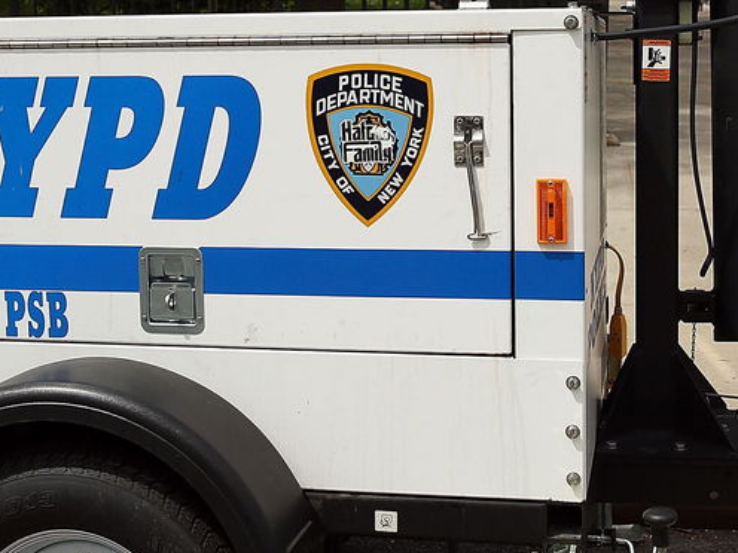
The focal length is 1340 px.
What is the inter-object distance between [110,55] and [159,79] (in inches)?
4.8

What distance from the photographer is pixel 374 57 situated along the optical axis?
2.83m

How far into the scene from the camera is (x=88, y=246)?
3055mm

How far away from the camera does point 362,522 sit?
306cm

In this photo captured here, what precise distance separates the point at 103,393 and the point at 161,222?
0.40 m

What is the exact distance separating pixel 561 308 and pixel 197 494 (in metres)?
0.87

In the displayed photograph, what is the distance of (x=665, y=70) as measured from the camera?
9.99 ft

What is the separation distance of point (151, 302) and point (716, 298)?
1398mm

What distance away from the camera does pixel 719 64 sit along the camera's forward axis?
10.5ft

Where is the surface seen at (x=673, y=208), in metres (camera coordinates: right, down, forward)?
(0.72, -0.16, 3.12)

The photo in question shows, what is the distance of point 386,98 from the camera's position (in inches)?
112

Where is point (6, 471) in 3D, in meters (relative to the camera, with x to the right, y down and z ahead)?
(-0.79, 0.42, 3.04)

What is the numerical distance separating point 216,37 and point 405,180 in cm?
51

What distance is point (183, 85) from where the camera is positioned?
9.65 feet

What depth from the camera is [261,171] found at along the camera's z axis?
2.93 metres

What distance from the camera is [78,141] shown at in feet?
9.90

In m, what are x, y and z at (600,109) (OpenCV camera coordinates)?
(0.58, -0.42, 3.32)

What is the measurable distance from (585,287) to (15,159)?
130 centimetres
